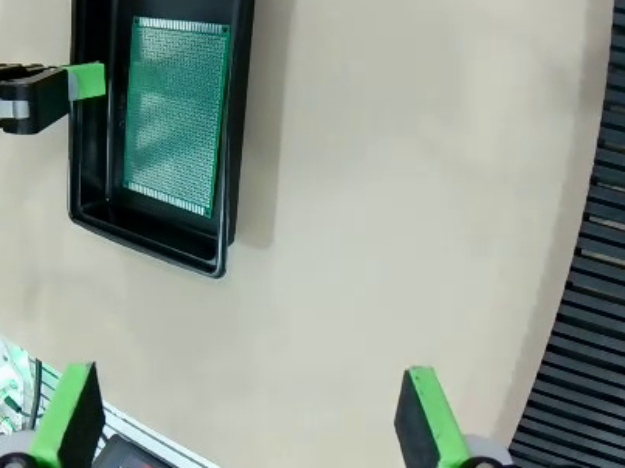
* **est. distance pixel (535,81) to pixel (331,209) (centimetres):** 12.9
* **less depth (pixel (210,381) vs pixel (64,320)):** pixel (210,381)
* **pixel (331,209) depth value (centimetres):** 30.3
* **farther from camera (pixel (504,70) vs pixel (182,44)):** pixel (182,44)
